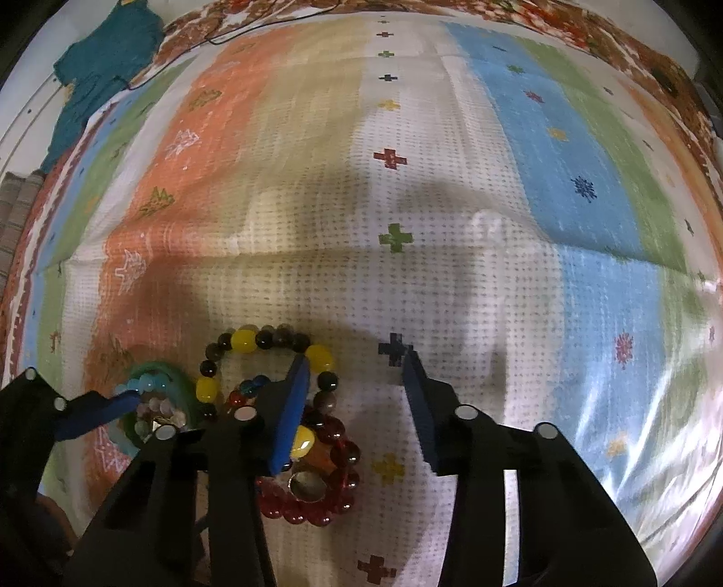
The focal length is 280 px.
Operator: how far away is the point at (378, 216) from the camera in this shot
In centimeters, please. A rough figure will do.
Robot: 14 cm.
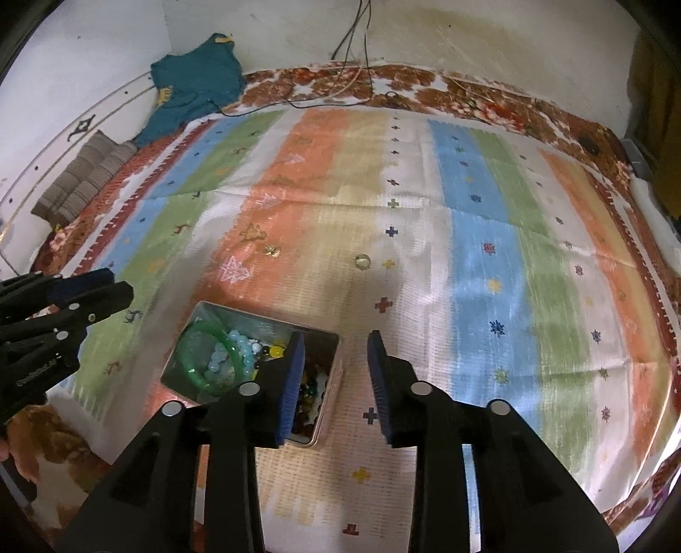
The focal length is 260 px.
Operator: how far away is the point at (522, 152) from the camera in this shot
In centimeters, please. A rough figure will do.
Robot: 49 cm.
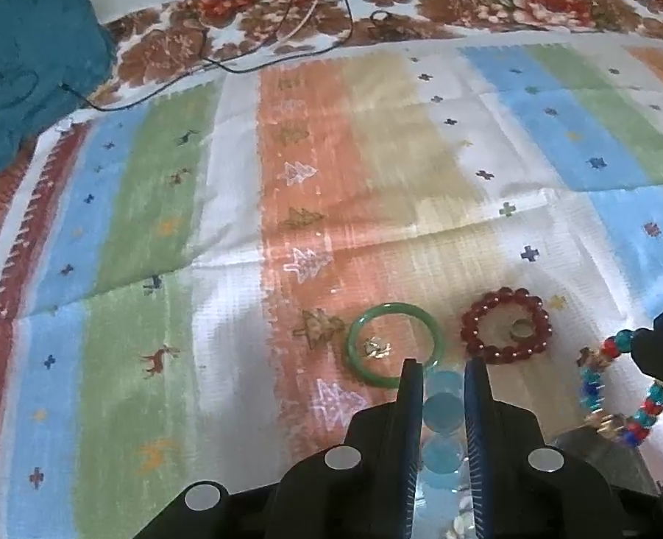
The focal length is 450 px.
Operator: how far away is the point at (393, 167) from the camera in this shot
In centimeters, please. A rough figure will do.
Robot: 47 cm.
